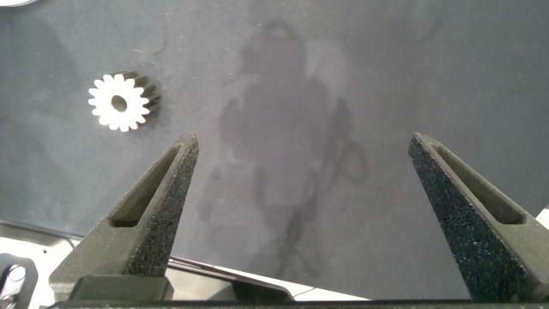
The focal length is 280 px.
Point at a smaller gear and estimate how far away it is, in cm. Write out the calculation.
Pixel: (124, 99)
Edge pixels: (123, 72), (123, 131)
Span in pixels = 131 - 72 = 59 px
True span ≈ 5.2 cm
Depth = focal length · true span / span in pixels = 280 · 5.2 / 59 = 24.7 cm
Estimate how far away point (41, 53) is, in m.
0.253
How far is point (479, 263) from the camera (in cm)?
8.0
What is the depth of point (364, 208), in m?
0.322
